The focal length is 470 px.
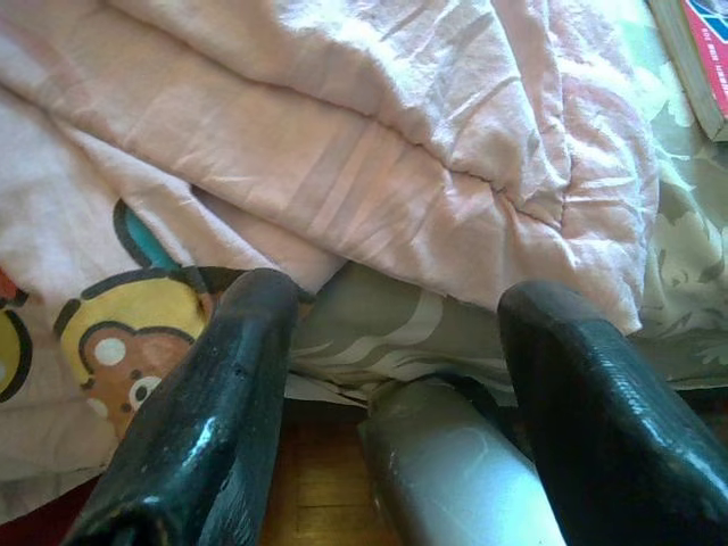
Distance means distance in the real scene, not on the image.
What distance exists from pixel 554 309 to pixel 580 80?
0.524 ft

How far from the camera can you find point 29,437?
196 millimetres

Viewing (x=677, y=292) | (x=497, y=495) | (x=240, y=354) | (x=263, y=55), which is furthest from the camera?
(x=677, y=292)

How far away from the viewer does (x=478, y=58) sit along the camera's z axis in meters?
0.18

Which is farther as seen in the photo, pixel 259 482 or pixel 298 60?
pixel 298 60

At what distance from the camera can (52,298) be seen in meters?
0.15

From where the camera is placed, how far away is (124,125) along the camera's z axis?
16.2 centimetres

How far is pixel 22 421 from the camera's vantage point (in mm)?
192

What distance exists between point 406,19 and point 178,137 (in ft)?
0.32

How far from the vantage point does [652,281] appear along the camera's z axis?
21.7cm

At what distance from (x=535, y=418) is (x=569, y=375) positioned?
0.67 inches

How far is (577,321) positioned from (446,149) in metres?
0.12

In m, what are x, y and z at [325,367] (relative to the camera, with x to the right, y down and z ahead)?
(-0.021, 0.053, 0.254)

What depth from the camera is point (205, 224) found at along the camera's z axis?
0.16 m

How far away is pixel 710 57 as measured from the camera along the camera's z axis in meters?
0.23

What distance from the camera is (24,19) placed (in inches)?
6.35

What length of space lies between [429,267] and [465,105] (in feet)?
0.21

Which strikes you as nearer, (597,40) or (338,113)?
(338,113)

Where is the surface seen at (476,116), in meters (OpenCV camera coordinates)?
(0.044, -0.060, 0.177)

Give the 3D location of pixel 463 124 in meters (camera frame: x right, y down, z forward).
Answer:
(0.039, -0.057, 0.176)

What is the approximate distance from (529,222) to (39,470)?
0.24m

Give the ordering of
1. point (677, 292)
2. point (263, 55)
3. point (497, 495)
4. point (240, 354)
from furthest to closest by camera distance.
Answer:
point (677, 292)
point (497, 495)
point (263, 55)
point (240, 354)

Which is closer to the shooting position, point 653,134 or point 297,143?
point 297,143
